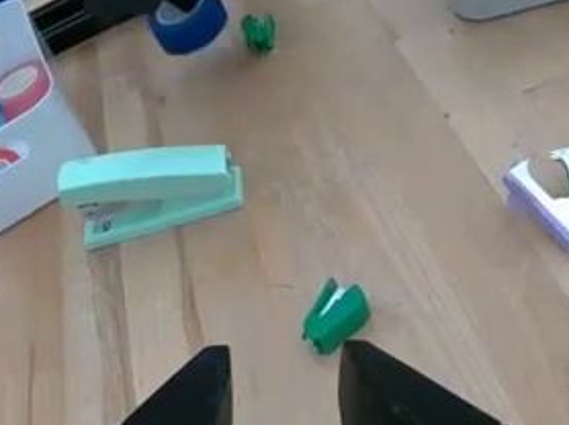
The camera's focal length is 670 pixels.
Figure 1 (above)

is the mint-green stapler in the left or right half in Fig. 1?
left
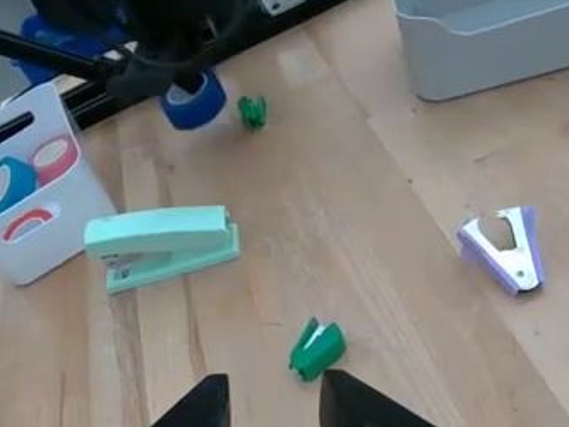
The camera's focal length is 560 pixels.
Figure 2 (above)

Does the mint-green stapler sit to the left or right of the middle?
left
